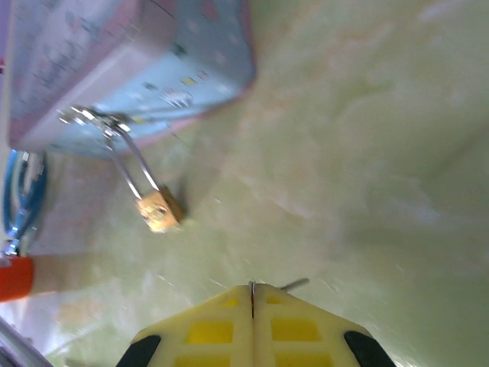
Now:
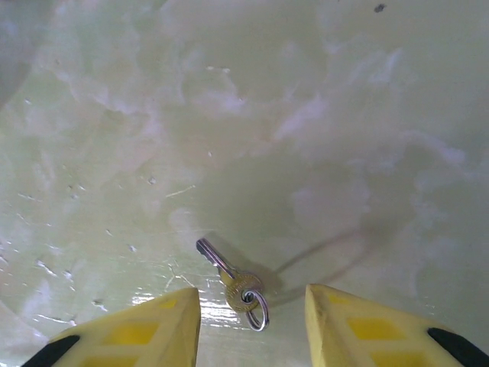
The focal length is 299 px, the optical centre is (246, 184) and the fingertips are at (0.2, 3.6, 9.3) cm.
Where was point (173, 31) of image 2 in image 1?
[352, 140]
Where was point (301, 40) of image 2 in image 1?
out of view
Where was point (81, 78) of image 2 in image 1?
[263, 183]
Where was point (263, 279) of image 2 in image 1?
out of view
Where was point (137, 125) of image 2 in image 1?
[317, 229]
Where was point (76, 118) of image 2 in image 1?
[258, 217]
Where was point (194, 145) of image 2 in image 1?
[380, 256]
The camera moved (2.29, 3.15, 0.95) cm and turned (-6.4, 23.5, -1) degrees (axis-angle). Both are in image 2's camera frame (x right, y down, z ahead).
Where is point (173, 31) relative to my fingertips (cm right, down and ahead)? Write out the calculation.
Same point in image 1: (352, 140)
Lens distortion: small
With the camera's turn undone = (352, 140) rotated by (6.4, -23.5, 1) degrees = (227, 109)
Shift in y = 109 - 31 = 78 px
Pixels from centre = 109 - 184 = -75 px
Depth = (focal length * move down - pixels from centre * move ahead) / shift = (299 * 3.15 - (-75) * 0.95) / 78 = (941.85 - (-71.25)) / 78 = 1013.1 / 78 = 13.0 cm
Right of the camera = (x - centre x) * depth / focal length = (173 - 246) * 13.0 / 299 = -3.2 cm
Down from the camera = (y - centre y) * depth / focal length = (31 - 184) * 13.0 / 299 = -6.7 cm
Offset = (right, down, depth) - fingertips = (-3.2, -6.7, 13.0) - (0.2, 3.6, 9.3) = (-3.4, -10.3, 3.7) cm
Would closing now pinch that exact spot? no
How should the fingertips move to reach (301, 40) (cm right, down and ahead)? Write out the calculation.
Same point in image 1: out of view, so can't triangulate
Depth ~ 11.3 cm
Right of the camera = (x - centre x) * depth / focal length = (301 - 246) * 11.3 / 299 = 2.1 cm
Down from the camera = (y - centre y) * depth / focal length = (40 - 184) * 11.3 / 299 = -5.4 cm
Offset = (right, down, depth) - fingertips = (2.1, -5.4, 11.3) - (0.2, 3.6, 9.3) = (1.9, -9.0, 2.0) cm
Would closing now pinch that exact spot? no
